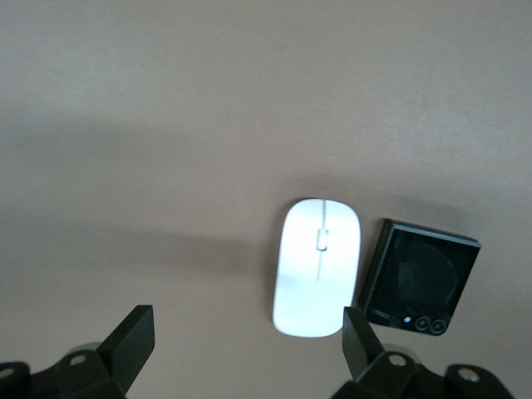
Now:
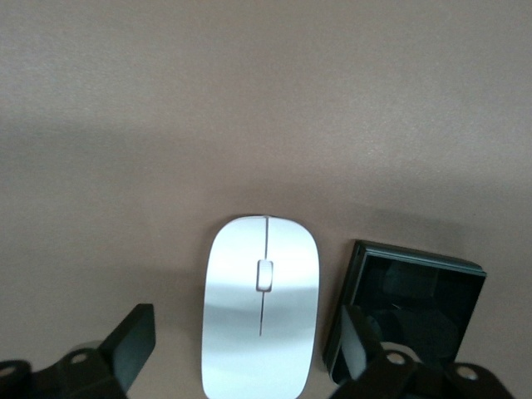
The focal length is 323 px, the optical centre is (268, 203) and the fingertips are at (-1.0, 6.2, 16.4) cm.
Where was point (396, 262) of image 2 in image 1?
[415, 234]
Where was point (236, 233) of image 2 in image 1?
[302, 210]
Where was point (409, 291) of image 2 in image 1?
[423, 255]
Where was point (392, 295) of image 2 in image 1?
[411, 257]
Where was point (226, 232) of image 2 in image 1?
[296, 209]
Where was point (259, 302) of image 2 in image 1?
[317, 258]
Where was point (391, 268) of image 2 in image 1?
[411, 238]
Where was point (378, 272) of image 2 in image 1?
[401, 241]
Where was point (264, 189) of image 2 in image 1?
[322, 180]
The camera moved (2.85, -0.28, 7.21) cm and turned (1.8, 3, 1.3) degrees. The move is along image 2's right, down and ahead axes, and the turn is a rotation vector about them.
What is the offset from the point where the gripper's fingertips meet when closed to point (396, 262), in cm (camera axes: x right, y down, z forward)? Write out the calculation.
Match in image 1: (415, 234)
Lens distortion: small
Corrected for the turn = (415, 234) rotated by (-1.8, -3, -1.3) degrees = (396, 240)
Parallax in y = 240 - 262 = -22 px
Pixels from centre = 240 - 203 = 37 px
Depth = (focal length × move down - pixels from centre × move ahead) / parallax = (323 × (-0.28) - 37 × 7.21) / (-22) = (-90.44 - 266.77) / (-22) = -357.21 / (-22) = 16.2 cm
Right of the camera = (x - centre x) × depth / focal length = (396 - 268) × 16.2 / 323 = 6.4 cm
Down from the camera = (y - centre y) × depth / focal length = (262 - 203) × 16.2 / 323 = 3.0 cm
Offset = (right, down, depth) - fingertips = (6.4, 3.0, 16.2) - (-1.0, 6.2, 16.4) = (7.4, -3.2, -0.2) cm
Between the fingers? no
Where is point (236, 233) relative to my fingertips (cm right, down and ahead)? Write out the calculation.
Match in image 1: (302, 210)
Lens distortion: small
Corrected for the turn = (302, 210) rotated by (-1.8, -3, -1.3) degrees = (285, 220)
Parallax in x = 285 - 236 = 49 px
Pixels from centre = 285 - 268 = 17 px
Depth = (focal length × move right - pixels from centre × move ahead) / parallax = (323 × 2.85 - 17 × 7.21) / 49 = (920.55 - 122.57) / 49 = 797.98 / 49 = 16.3 cm
Right of the camera = (x - centre x) × depth / focal length = (236 - 268) × 16.3 / 323 = -1.6 cm
Down from the camera = (y - centre y) × depth / focal length = (233 - 203) × 16.3 / 323 = 1.5 cm
Offset = (right, down, depth) - fingertips = (-1.6, 1.5, 16.3) - (-1.0, 6.2, 16.4) = (-0.6, -4.7, -0.1) cm
Between the fingers? no
